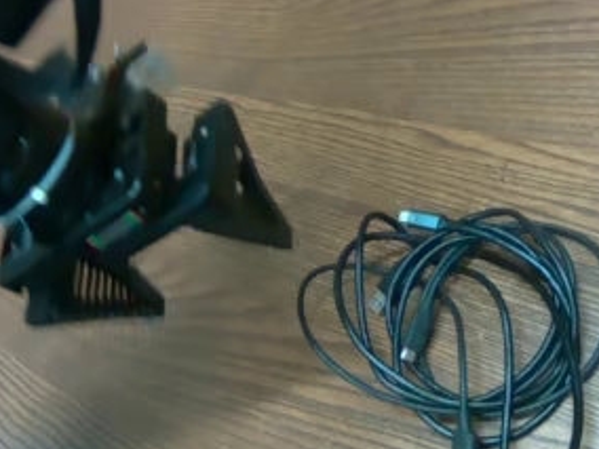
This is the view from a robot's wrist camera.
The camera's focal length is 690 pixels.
What's the straight distance from the spot at pixel (131, 119) over to the spot at pixel (165, 374) in centimetres? Number only.
Answer: 23.1
Give me the depth of the spot at pixel (302, 355). In centimetres, please. Number only.
Answer: 43.9
Measure the straight-line distance from the spot at pixel (570, 20) to the spot at pixel (437, 34). In centimetres, please. Number only.
Answer: 9.9
From the camera, how far is the spot at pixel (437, 34) in centimetres? Number only.
Answer: 52.8
So how far away from us is the spot at pixel (55, 91) in this picture in centimetres? Number only.
Answer: 30.5
Is the distance from the camera to the spot at pixel (131, 119) greater than the distance to the spot at pixel (165, 374)?
Answer: Nope.
